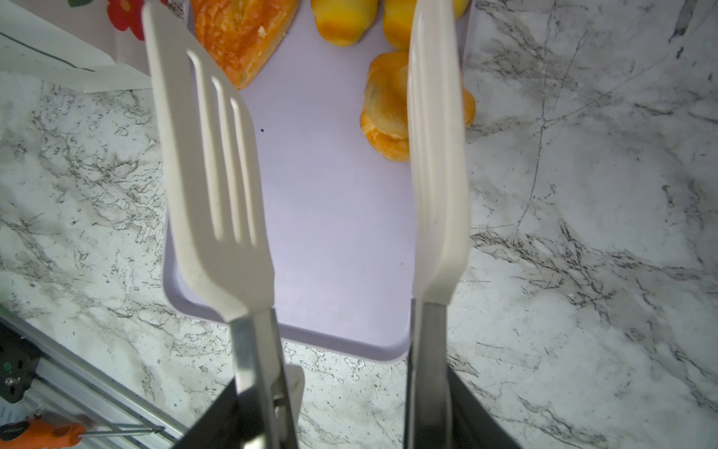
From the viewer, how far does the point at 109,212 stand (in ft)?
0.936

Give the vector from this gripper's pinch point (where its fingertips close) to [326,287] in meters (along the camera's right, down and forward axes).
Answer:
(-0.021, 0.018, 0.159)

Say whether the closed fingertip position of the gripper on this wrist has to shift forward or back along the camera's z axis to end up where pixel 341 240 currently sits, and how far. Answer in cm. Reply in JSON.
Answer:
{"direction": "forward", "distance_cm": 15.4}

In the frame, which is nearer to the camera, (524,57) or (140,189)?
(524,57)

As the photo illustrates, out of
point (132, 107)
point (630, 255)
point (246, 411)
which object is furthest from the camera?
point (132, 107)

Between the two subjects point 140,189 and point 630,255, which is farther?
point 140,189

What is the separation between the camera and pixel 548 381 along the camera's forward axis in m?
0.233

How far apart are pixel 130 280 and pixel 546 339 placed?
0.437 metres

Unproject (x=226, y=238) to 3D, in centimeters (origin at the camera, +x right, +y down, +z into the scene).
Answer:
(-3.5, 0.6, 7.2)

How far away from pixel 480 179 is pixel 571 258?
104mm

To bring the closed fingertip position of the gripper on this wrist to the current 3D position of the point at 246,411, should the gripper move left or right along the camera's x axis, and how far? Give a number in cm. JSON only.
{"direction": "left", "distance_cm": 2.6}

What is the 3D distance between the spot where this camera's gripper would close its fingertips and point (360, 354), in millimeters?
170

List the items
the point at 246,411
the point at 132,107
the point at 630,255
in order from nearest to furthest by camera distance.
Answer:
the point at 246,411 < the point at 630,255 < the point at 132,107

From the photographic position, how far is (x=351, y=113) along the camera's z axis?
9.47 inches

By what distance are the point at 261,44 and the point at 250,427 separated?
26.3cm

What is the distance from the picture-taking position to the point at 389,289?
24.5 cm

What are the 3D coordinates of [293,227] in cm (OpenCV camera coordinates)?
(-5.5, 1.1, 25.4)

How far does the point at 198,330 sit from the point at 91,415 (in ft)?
0.593

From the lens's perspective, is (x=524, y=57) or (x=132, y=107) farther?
(x=132, y=107)

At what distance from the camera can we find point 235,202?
81 millimetres

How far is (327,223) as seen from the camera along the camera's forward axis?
0.249 m

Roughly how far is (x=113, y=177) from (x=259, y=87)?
19.4 cm

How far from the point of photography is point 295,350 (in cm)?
26.4

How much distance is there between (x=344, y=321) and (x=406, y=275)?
0.247 ft

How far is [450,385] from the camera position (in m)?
0.066

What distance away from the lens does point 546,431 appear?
9.28 inches

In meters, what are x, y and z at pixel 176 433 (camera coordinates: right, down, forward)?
(-0.197, 0.234, 0.288)
